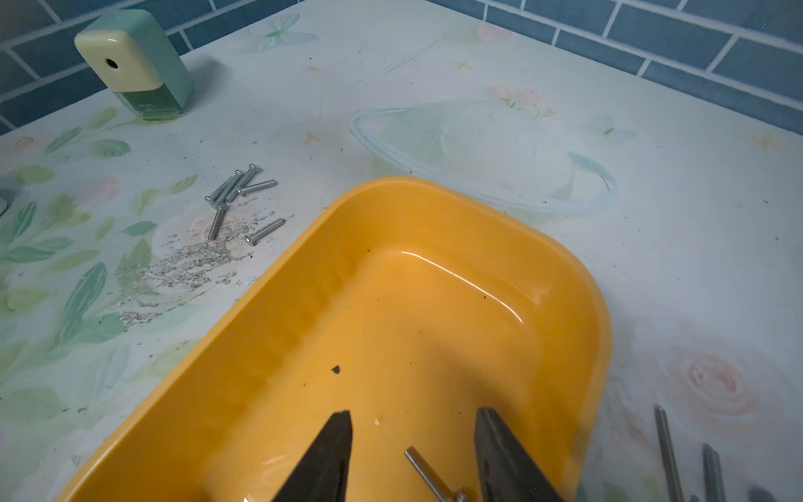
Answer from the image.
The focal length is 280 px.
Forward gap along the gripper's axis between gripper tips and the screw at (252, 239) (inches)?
6.4
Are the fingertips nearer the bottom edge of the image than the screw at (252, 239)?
yes
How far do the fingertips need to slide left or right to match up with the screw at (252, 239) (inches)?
left: 5.3
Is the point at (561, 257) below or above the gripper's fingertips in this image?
above
